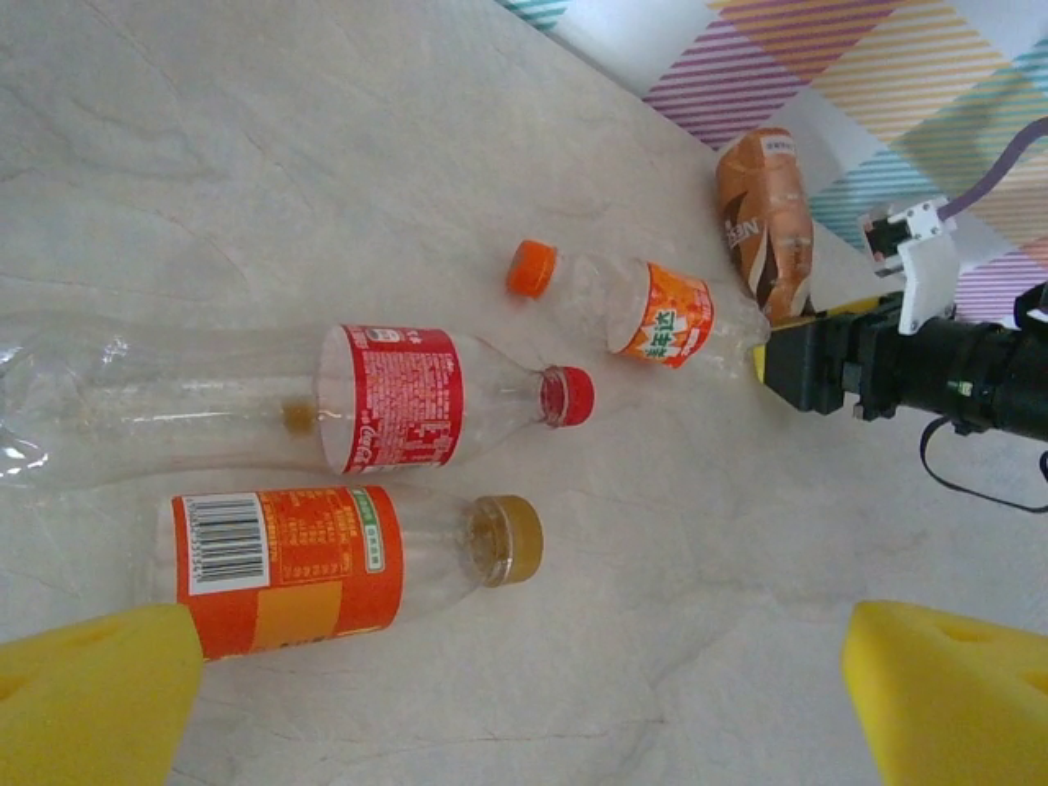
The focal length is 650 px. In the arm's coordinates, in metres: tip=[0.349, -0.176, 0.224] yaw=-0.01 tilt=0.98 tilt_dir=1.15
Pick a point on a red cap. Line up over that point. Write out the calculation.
Red cap: at (569, 393)
Where the gripper would land: (257, 661)
Offset right in the picture ≈ 0.118 m
Offset up in the picture ≈ 0.121 m
Picture right, in the arm's axes = (cos(yaw), sin(yaw)) = (cos(-0.01), sin(-0.01)) = (1.000, -0.010)
Picture up, in the arm's axes = (-sin(yaw), cos(yaw)) = (0.010, 1.000)
Move = offset right * picture right + offset up * picture up = 0.118 * (1.000, -0.010) + 0.121 * (0.010, 1.000) = (0.119, 0.120) m
Goal = tip + move = (0.349, -0.176) + (0.119, 0.120) = (0.468, -0.056) m
Length of the move = sqrt(0.119^2 + 0.120^2) = 0.169 m
Lined up to begin with (within 0.02 m)? 0.169 >= 0.02, so no
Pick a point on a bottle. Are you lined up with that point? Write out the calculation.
Bottle: at (107, 400)
Where the gripper would land: (257, 661)
Offset right in the picture ≈ -0.073 m
Offset up in the picture ≈ 0.097 m
Picture right, in the arm's axes = (cos(yaw), sin(yaw)) = (cos(-0.01), sin(-0.01)) = (1.000, -0.010)
Picture up, in the arm's axes = (-sin(yaw), cos(yaw)) = (0.010, 1.000)
Move = offset right * picture right + offset up * picture up = -0.073 * (1.000, -0.010) + 0.097 * (0.010, 1.000) = (-0.072, 0.098) m
Goal = tip + move = (0.349, -0.176) + (-0.072, 0.098) = (0.277, -0.078) m
Length of the move = sqrt((-0.072)^2 + 0.098^2) = 0.122 m
Lined up (within 0.02 m)? 0.122 >= 0.02, so no
